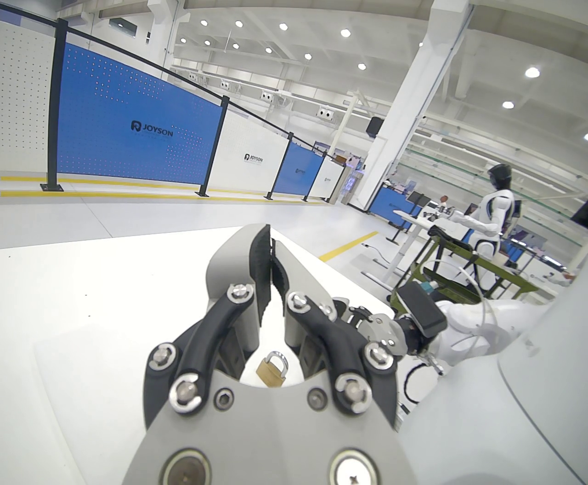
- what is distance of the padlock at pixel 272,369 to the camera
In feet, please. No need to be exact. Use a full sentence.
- The estimated depth of the padlock at pixel 272,369 from the camera is 1 foot.
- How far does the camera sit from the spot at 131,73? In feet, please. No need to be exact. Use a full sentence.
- Looking through the camera, the spot at 131,73 is about 5 feet away.
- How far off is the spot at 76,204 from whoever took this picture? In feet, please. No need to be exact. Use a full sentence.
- Measured from the camera, the spot at 76,204 is 5 feet away.
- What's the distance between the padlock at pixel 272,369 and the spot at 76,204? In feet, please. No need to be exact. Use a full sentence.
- The padlock at pixel 272,369 and the spot at 76,204 sit about 7 feet from each other.
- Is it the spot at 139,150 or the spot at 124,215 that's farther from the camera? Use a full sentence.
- Comparing the spot at 124,215 and the spot at 139,150, the more distant object is the spot at 139,150.
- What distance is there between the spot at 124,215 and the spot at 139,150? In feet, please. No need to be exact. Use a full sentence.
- Measured in 3D, the distance from the spot at 124,215 to the spot at 139,150 is 2 feet.
